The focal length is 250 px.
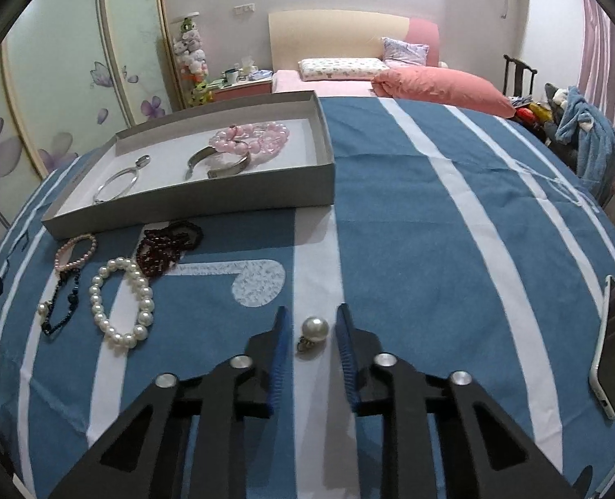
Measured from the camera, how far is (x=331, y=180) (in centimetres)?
16.4

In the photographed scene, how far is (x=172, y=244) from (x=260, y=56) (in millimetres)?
2204

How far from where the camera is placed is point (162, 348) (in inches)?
4.70

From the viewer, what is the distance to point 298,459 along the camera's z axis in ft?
0.274

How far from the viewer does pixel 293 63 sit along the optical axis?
65.37 inches

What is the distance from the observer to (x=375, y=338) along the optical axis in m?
0.092

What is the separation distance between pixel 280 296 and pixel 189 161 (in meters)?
0.179

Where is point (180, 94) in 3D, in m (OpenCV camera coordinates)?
(-1.142, -1.384, 1.730)

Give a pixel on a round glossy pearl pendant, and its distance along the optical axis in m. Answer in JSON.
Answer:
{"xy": [315, 329], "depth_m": 0.117}

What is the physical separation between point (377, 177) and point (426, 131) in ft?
0.469

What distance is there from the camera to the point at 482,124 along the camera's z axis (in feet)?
1.028

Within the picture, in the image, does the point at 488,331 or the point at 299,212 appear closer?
the point at 488,331

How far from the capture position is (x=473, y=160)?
0.747 ft

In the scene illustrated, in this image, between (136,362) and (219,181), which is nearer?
(136,362)

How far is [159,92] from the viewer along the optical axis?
1.437 metres

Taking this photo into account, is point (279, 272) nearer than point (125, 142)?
Yes

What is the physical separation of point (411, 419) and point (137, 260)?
19.2 cm

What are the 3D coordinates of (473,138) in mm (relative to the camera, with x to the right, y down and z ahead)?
(229, -154, 269)
